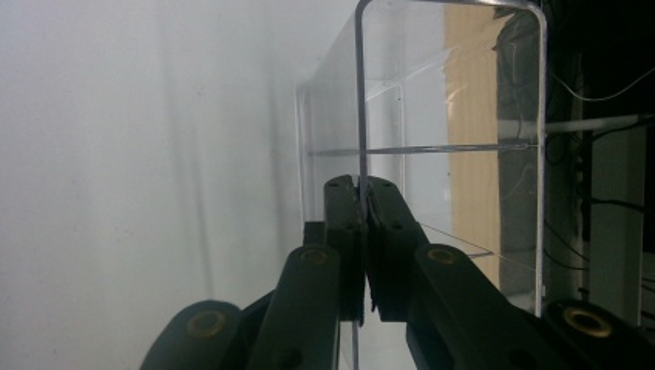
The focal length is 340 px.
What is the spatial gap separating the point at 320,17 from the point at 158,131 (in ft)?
0.368

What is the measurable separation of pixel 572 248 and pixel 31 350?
2.036m

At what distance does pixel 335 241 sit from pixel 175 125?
119 millimetres

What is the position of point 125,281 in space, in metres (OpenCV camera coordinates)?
(-0.092, 0.045, 0.153)

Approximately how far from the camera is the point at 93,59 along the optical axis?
0.467ft

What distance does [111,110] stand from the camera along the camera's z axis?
14.7 cm

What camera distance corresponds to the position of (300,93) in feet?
0.630

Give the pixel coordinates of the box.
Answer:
(433, 116)

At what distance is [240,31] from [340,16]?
0.214 ft

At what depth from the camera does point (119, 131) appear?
14.9cm

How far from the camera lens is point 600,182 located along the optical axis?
118.8 centimetres

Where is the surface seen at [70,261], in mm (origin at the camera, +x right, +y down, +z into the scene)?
(-110, 33, 142)

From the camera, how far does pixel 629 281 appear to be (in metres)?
1.159

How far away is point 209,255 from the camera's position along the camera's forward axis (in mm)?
172

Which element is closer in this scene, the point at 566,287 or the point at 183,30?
the point at 183,30

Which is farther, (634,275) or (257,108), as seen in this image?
(634,275)

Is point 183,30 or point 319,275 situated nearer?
point 319,275

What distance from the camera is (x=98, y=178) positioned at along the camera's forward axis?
14.5 cm
